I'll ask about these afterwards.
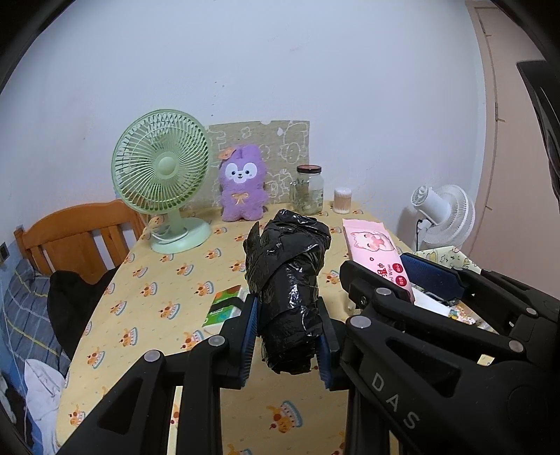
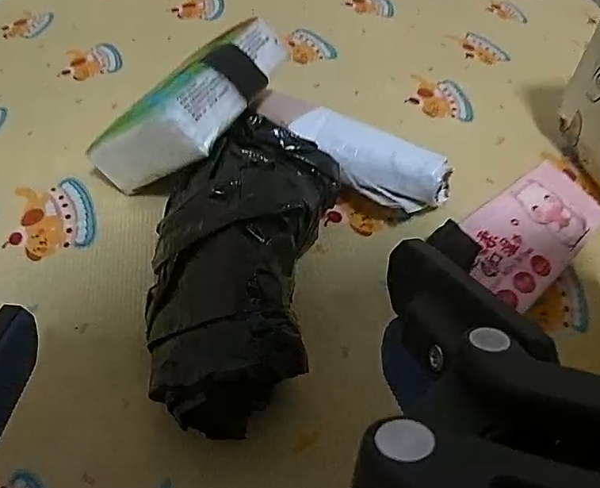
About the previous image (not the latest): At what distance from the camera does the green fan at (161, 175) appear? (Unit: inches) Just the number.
13.8
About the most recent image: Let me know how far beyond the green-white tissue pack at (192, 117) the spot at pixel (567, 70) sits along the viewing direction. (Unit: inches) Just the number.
5.4
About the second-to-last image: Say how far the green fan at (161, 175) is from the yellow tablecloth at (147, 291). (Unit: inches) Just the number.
8.9
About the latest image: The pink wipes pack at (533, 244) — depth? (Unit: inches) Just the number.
6.6
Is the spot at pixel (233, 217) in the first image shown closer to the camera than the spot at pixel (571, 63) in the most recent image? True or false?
False
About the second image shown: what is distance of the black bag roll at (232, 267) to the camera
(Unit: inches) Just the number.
5.0
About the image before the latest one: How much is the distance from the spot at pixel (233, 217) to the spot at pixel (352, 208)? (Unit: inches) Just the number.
15.3
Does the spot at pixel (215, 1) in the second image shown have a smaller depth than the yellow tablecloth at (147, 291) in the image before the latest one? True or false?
True
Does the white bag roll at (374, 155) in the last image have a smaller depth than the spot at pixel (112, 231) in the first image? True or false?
True
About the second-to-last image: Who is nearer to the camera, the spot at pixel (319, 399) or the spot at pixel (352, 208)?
spot at pixel (319, 399)
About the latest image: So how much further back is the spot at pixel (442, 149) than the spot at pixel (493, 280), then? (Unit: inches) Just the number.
2.1
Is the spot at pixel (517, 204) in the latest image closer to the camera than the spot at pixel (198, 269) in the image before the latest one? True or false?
True
